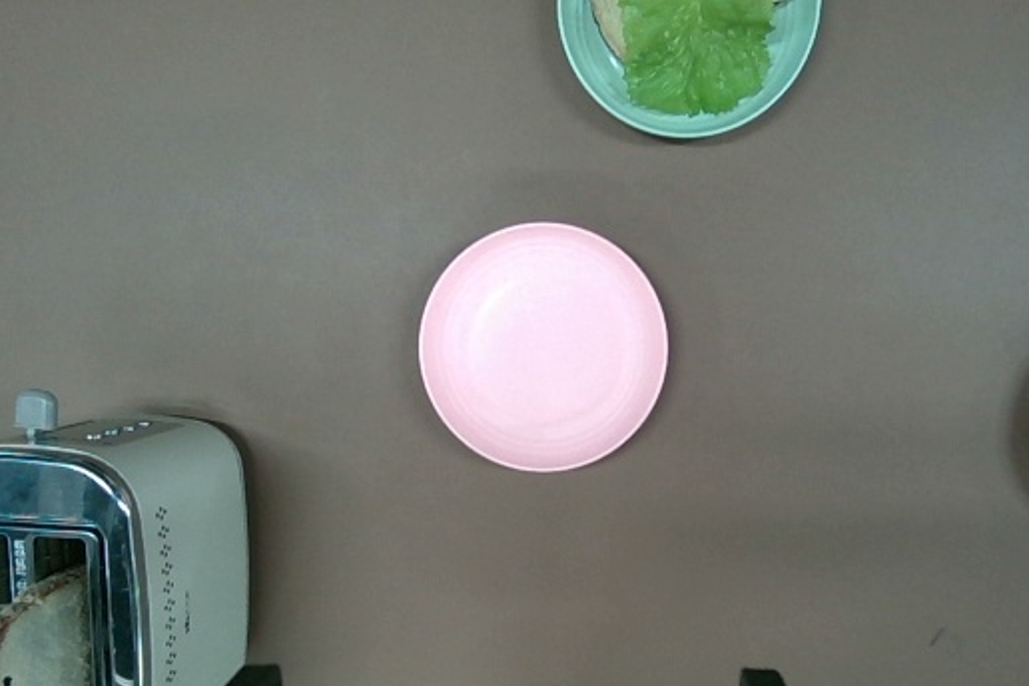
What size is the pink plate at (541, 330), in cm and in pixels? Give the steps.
Actual span ~ 20.2 cm
Opposite edges: (419, 347), (667, 347)
Span in the image = 667 - 419 = 248 px
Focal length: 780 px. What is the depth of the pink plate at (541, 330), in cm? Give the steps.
Depth = focal length * actual span / span in the image = 780 * 20.2 / 248 = 63.5 cm
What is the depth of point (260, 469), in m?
0.667
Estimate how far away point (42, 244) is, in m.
0.644
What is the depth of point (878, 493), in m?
0.649
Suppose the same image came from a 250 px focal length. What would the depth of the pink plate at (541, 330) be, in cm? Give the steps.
Depth = focal length * actual span / span in the image = 250 * 20.2 / 248 = 20.4 cm
